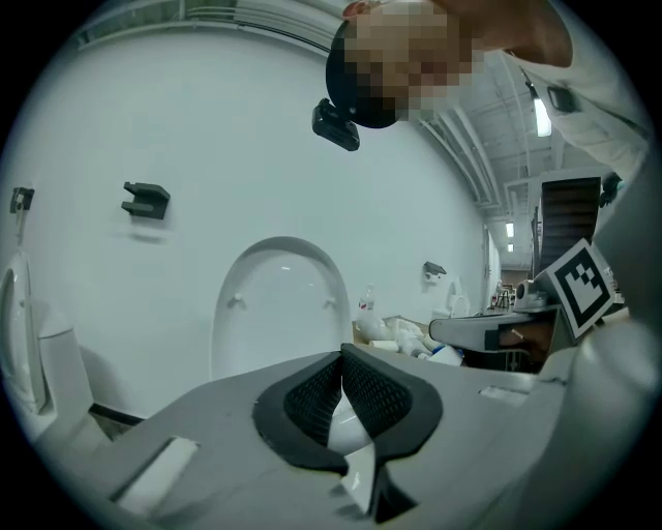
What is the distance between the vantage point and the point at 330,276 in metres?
0.46

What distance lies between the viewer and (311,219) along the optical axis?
0.67 metres

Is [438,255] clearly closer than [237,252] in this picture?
No

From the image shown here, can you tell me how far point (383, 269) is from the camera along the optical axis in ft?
2.90

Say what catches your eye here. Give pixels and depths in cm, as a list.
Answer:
- raised lid (277, 301): 37.2 cm

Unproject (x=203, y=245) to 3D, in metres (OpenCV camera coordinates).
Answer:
(-0.461, -0.070, 0.460)

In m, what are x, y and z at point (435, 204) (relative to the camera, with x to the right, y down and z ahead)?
(0.963, -0.574, 1.262)

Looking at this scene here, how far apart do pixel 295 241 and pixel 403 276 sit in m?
0.83

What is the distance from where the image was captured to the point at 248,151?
1.695ft

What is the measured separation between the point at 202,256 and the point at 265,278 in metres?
0.32

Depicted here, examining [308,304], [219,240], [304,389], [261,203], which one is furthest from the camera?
[261,203]

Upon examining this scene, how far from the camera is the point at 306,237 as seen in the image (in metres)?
0.66

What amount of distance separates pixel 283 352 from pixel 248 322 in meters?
0.12

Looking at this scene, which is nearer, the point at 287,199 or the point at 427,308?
the point at 287,199

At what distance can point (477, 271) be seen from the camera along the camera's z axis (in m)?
2.13

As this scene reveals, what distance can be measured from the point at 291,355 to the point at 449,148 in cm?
236.6

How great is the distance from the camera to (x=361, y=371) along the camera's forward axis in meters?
0.08

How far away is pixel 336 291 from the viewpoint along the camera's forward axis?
1.512ft
